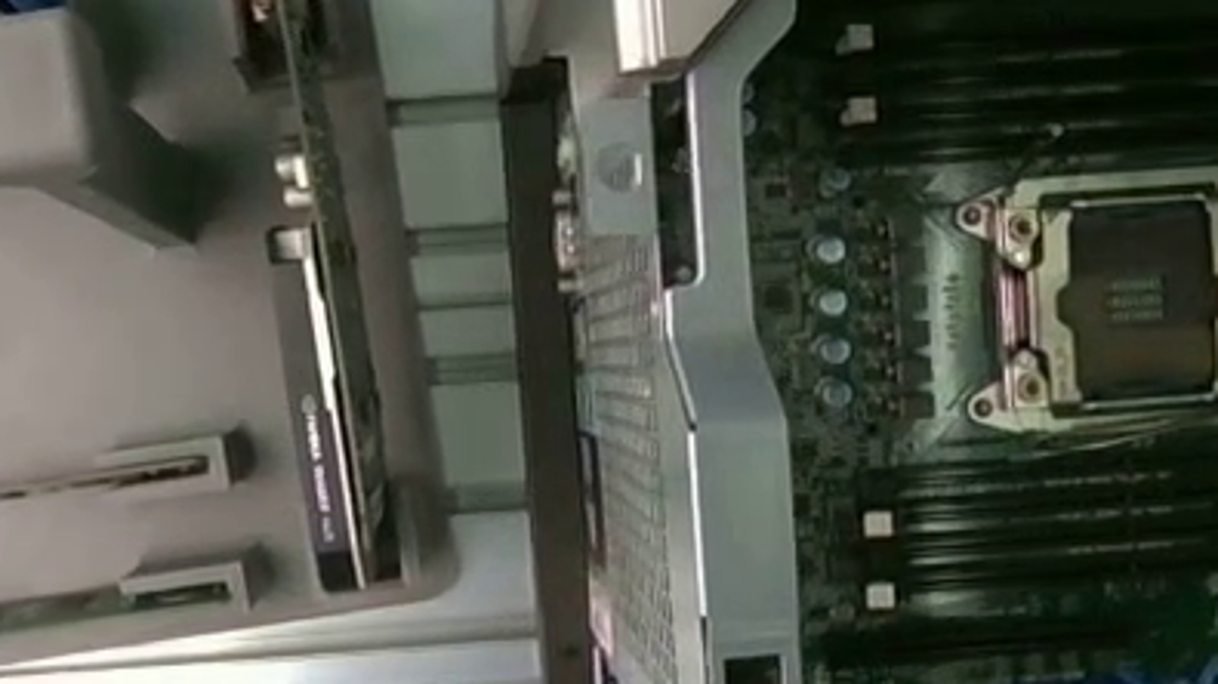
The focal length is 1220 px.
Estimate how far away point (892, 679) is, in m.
0.356
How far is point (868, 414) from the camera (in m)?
0.354
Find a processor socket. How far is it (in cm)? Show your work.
Pixel: (1133, 278)
Edge pixels: (1126, 175), (1140, 427)
Size in pixels = sqrt((1140 - 1126)**2 + (427 - 175)**2) = 252 px
Actual size ~ 7.4 cm
Depth = focal length * actual size / size in pixels = 1220 * 7.4 / 252 = 35.8 cm
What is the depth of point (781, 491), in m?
0.204
